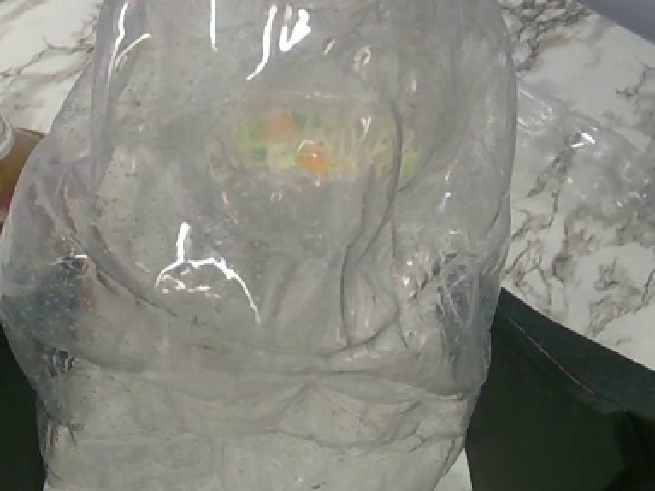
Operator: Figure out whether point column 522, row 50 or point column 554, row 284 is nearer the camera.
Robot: point column 554, row 284
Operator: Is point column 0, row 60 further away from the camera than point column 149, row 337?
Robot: Yes
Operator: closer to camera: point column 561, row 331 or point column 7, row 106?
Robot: point column 561, row 331
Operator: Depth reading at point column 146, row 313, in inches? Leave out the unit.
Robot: 2.7
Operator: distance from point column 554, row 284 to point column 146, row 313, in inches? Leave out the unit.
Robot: 19.2
